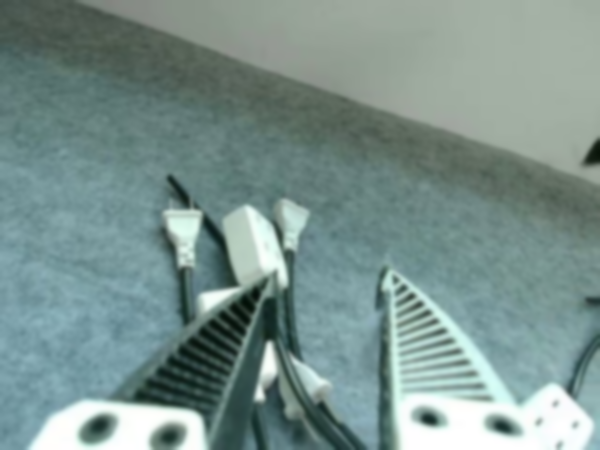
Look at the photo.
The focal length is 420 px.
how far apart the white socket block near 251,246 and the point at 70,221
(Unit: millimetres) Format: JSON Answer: {"value_mm": 101}
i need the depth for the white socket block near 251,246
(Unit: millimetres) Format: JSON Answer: {"value_mm": 221}
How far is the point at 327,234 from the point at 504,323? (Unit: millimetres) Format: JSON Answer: {"value_mm": 124}
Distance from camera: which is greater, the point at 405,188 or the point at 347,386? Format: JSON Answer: {"value": "point at 405,188"}
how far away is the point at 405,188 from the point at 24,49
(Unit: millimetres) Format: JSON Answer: {"value_mm": 325}
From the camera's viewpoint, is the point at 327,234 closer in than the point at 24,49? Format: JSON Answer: {"value": true}
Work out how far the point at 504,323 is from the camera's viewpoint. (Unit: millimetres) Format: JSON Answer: {"value_mm": 268}
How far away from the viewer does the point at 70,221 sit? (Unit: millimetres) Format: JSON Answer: {"value_mm": 232}
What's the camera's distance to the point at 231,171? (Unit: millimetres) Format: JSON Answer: {"value_mm": 301}
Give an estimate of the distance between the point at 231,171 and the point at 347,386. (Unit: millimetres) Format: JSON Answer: {"value_mm": 167}
